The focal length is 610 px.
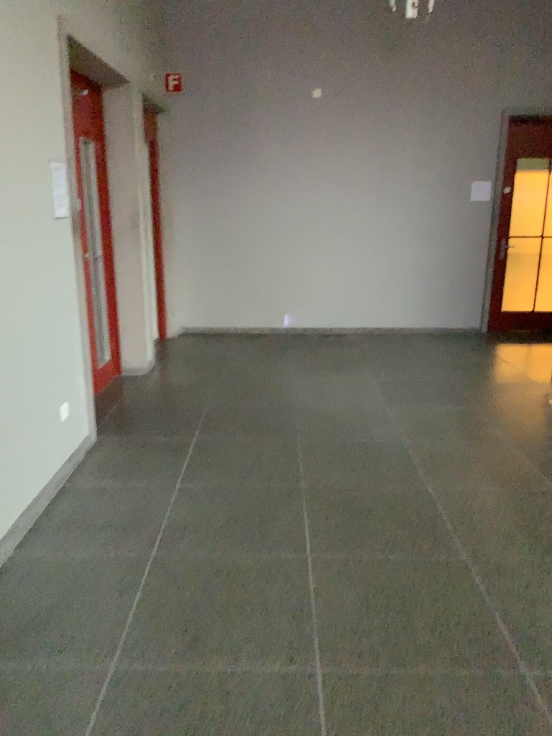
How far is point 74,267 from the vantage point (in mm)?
3646

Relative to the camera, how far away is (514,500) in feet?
10.5

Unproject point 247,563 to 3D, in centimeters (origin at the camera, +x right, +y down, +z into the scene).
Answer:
(-12, 87, 262)

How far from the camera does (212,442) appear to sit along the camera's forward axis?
3.94m

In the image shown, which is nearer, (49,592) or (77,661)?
(77,661)

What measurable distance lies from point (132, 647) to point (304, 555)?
0.86 metres

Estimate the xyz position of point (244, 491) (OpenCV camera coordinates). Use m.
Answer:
(-0.16, 0.71, 3.29)

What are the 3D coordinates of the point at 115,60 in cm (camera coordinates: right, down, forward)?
(-117, -219, 445)

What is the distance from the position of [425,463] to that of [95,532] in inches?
76.4

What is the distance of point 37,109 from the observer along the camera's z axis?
120 inches

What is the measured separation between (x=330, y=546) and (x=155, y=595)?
81 cm

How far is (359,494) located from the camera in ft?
10.7

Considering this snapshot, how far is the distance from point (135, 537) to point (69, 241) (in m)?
1.76

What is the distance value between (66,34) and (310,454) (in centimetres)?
284

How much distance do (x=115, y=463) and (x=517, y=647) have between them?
238 cm

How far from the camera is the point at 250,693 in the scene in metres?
1.92

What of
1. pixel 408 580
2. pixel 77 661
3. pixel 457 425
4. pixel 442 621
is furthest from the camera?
pixel 457 425

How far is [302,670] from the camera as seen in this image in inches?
79.7

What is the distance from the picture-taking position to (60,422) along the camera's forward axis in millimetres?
3346

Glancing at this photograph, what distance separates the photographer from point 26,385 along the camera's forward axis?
2926 millimetres

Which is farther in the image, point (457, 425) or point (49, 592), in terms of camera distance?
point (457, 425)

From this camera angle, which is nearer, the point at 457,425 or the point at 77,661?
the point at 77,661

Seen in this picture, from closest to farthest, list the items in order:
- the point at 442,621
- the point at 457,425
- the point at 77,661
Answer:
the point at 77,661 → the point at 442,621 → the point at 457,425
